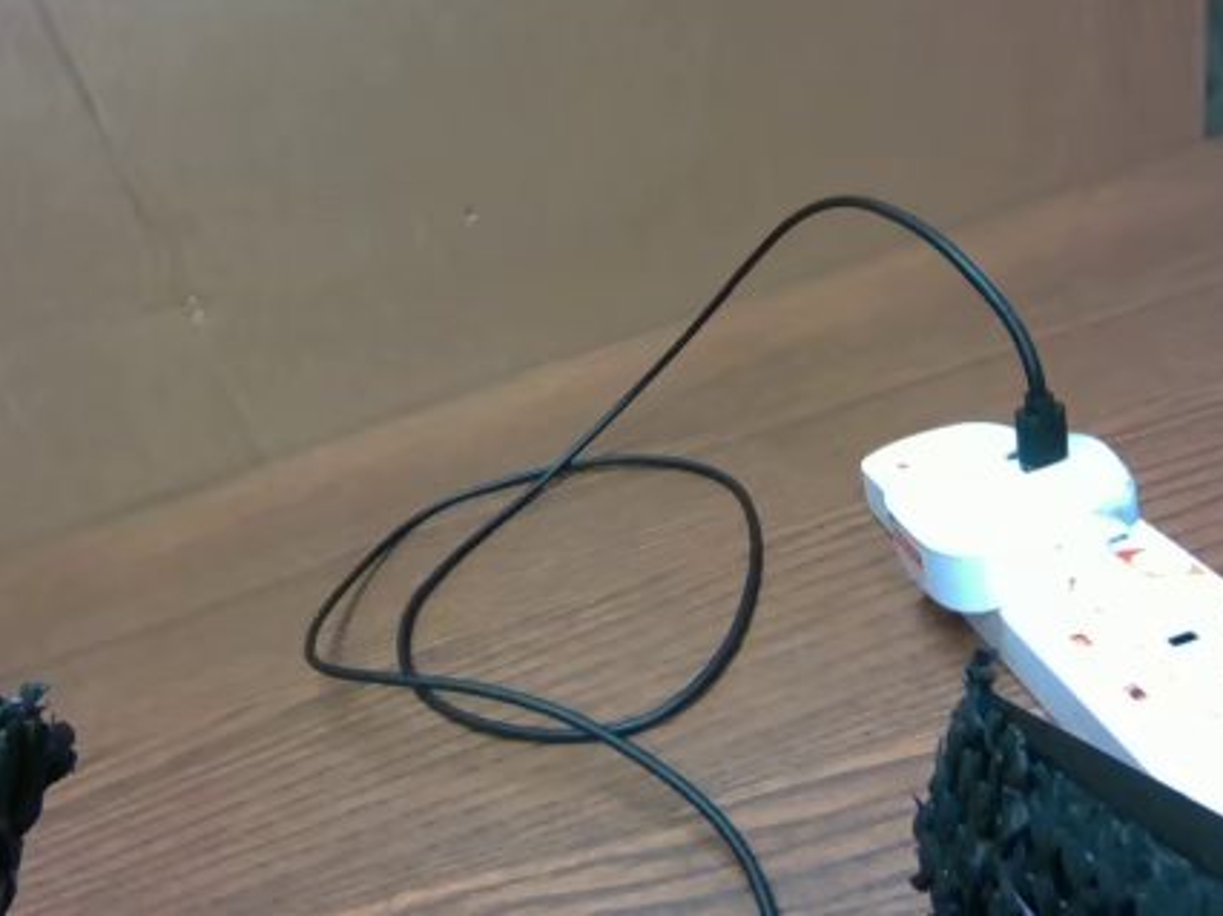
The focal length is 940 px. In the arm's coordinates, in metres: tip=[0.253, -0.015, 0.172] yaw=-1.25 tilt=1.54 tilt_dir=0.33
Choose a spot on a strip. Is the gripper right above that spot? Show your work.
Strip: pixel (1149, 613)
Where the gripper would land: below the image
Offset right in the image: about 0.148 m
Offset up in the image: about 0.146 m
Image right, in the arm's axes = (cos(yaw), sin(yaw)) = (cos(-1.25), sin(-1.25)) = (0.315, -0.949)
Image up, in the arm's axes = (-sin(yaw), cos(yaw)) = (0.949, 0.315)
Move = offset right * image right + offset up * image up = 0.148 * (0.315, -0.949) + 0.146 * (0.949, 0.315) = (0.185, -0.094) m
Target = tip + move = (0.253, -0.015) + (0.185, -0.094) = (0.438, -0.109) m
Distance to move = sqrt(0.185^2 + (-0.094)^2) = 0.208 m
Lined up (within 0.02 m)? 0.208 >= 0.02, so no
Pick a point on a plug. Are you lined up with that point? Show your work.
Plug: pixel (1040, 429)
Where the gripper would land: below the image
Offset right in the image: about 0.140 m
Offset up in the image: about 0.186 m
Image right, in the arm's axes = (cos(yaw), sin(yaw)) = (cos(-1.25), sin(-1.25)) = (0.315, -0.949)
Image up, in the arm's axes = (-sin(yaw), cos(yaw)) = (0.949, 0.315)
Move = offset right * image right + offset up * image up = 0.140 * (0.315, -0.949) + 0.186 * (0.949, 0.315) = (0.221, -0.074) m
Target = tip + move = (0.253, -0.015) + (0.221, -0.074) = (0.474, -0.089) m
Distance to move = sqrt(0.221^2 + (-0.074)^2) = 0.233 m
Lined up (within 0.02 m)? 0.233 >= 0.02, so no
